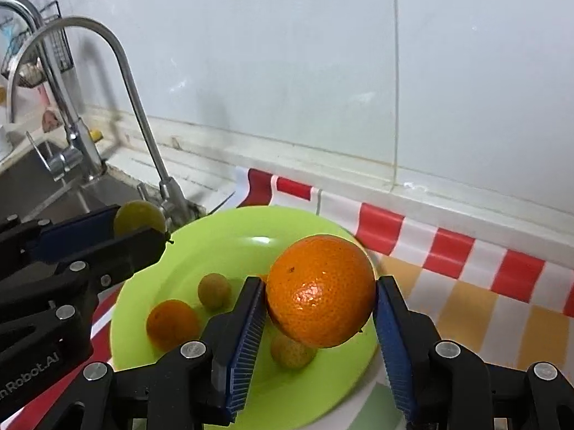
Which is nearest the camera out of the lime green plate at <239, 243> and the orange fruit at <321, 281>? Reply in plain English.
The nearer to the camera, of the lime green plate at <239, 243> and the orange fruit at <321, 281>, is the orange fruit.

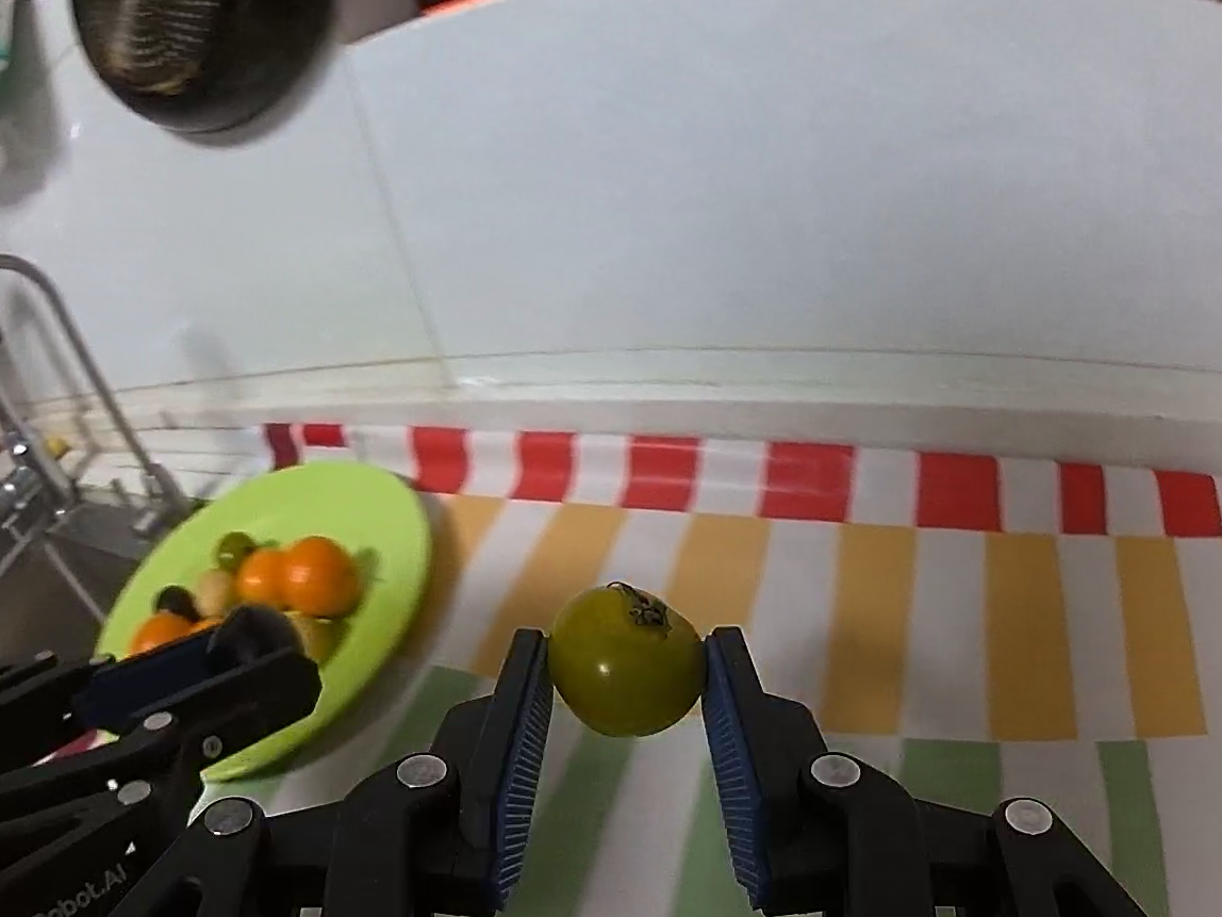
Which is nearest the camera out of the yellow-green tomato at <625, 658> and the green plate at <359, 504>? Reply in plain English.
The nearer to the camera, of the yellow-green tomato at <625, 658> and the green plate at <359, 504>, is the yellow-green tomato.

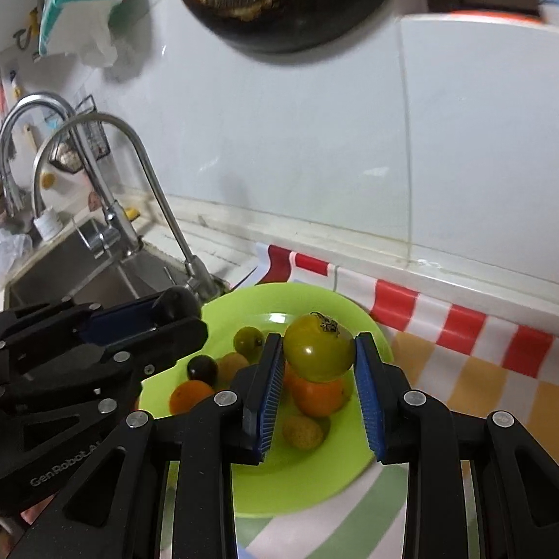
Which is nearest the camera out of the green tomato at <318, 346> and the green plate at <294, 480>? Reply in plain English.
The nearer to the camera, of the green tomato at <318, 346> and the green plate at <294, 480>, is the green tomato.

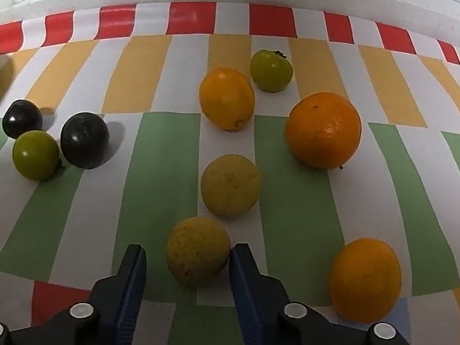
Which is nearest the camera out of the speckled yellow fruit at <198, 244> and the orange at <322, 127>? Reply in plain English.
The nearer to the camera, of the speckled yellow fruit at <198, 244> and the orange at <322, 127>, is the speckled yellow fruit.

